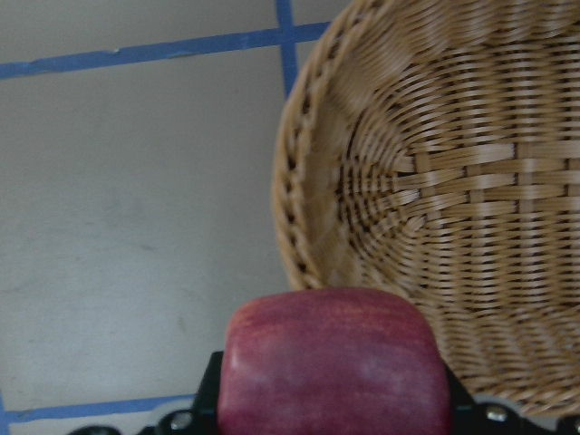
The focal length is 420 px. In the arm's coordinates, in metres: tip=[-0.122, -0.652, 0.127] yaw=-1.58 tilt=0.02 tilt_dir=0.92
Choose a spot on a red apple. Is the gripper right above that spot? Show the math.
Red apple: at (333, 362)
Going straight down, the gripper lands at: (313, 286)
Error right in the picture ≈ 0.001 m
Error up in the picture ≈ 0.022 m (as if seen from straight overhead; perspective puts the point's pixel below the landing spot)
Picture right, in the arm's axes = (cos(yaw), sin(yaw)) = (cos(-1.58), sin(-1.58)) = (-0.009, -1.000)
Picture up, in the arm's axes = (-sin(yaw), cos(yaw)) = (1.000, -0.009)
Move = error right * picture right + error up * picture up = 0.001 * (-0.009, -1.000) + 0.022 * (1.000, -0.009) = (0.022, -0.001) m
Goal = tip + move = (-0.122, -0.652) + (0.022, -0.001) = (-0.100, -0.653) m
Distance to move = sqrt(0.022^2 + (-0.001)^2) = 0.022 m
Lined up (within 0.02 m)? 0.022 >= 0.02, so no
